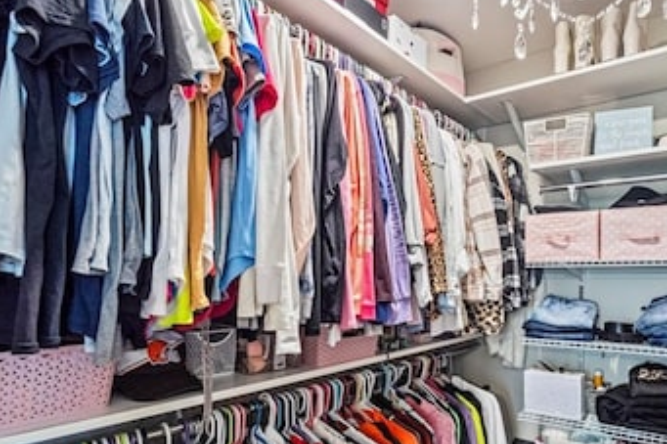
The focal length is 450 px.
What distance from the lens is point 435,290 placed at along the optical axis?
1.41 meters

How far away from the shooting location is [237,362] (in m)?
1.34

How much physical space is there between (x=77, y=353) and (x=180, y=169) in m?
0.43

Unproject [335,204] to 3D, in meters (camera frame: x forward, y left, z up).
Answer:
(1.13, -0.02, 0.04)

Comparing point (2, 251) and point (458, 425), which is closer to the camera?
point (2, 251)

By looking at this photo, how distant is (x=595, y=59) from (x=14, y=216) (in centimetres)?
178

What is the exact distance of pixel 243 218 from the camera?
958mm

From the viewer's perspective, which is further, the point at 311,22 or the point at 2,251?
the point at 311,22

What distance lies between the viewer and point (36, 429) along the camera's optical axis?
873 mm

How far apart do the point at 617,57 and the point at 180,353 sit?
1.75m

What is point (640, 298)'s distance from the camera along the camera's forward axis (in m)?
1.60

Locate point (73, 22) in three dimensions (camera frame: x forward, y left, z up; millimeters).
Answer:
(760, 363, 280)

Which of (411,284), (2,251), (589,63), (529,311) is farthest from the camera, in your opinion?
(529,311)

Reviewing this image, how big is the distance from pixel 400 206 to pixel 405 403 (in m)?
0.75

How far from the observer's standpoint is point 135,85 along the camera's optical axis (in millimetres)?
845

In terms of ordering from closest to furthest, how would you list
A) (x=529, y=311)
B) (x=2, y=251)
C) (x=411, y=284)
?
(x=2, y=251) < (x=411, y=284) < (x=529, y=311)

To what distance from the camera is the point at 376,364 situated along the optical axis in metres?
1.63

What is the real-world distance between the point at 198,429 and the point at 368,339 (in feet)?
1.93

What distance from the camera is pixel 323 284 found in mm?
1093

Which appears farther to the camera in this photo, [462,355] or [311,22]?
[462,355]

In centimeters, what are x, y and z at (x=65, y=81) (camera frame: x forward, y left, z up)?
(79, 40, 21)

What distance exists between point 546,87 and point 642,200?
57cm

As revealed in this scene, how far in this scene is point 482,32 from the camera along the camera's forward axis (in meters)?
1.94
